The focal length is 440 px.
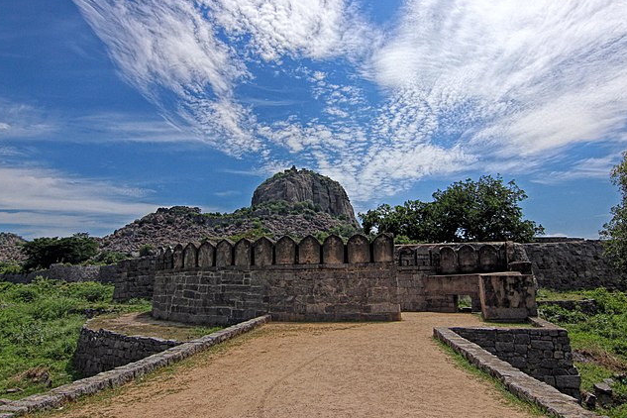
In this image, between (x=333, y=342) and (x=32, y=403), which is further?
(x=333, y=342)

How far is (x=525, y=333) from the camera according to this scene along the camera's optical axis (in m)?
8.82

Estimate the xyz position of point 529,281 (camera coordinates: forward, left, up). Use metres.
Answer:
(10.78, -5.18, -1.74)

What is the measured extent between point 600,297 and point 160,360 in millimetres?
17133

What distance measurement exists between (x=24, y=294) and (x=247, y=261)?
21693 mm

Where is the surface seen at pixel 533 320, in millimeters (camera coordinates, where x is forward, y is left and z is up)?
(10181, -4959, -2514)

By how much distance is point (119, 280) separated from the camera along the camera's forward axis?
857 inches

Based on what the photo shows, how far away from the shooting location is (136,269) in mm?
21476

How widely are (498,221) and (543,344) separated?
19970 millimetres

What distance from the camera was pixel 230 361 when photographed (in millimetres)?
6939

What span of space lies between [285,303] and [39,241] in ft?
171

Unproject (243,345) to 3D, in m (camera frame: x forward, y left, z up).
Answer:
(8.16, 1.29, -2.49)

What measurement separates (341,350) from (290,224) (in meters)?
61.7

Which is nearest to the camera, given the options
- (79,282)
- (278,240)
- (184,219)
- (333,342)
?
(333,342)

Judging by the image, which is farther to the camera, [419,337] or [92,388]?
[419,337]

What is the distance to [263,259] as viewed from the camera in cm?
1165

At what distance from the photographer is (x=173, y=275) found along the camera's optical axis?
44.5 ft

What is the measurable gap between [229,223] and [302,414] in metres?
64.7

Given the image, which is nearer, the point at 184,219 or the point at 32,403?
the point at 32,403

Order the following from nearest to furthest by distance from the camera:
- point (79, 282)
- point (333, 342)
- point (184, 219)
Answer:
point (333, 342)
point (79, 282)
point (184, 219)

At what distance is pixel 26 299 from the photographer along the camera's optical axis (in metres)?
25.4

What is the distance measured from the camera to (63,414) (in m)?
4.73

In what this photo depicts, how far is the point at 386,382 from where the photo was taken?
5629mm
